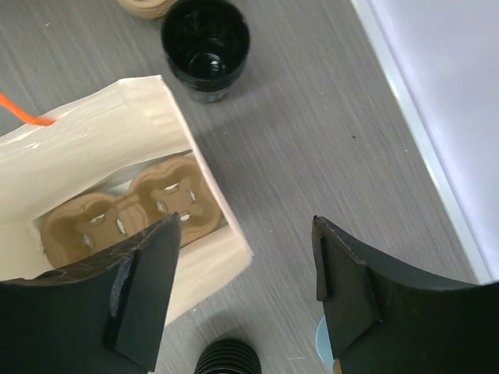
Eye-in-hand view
gripper stays still: does the cup need to go right to line up with it? Answer yes or no.
=> yes
For the cup to reach the black cylinder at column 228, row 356, which vertical direction in the image does it need to move?
=> down
Say right or left: where are the gripper jaws relative to the black cylinder in the photo?
=> right
Can you tell me whether moving the gripper 440 millimetres forward would bring its fingertips beyond the cup? Answer yes or no.
=> yes
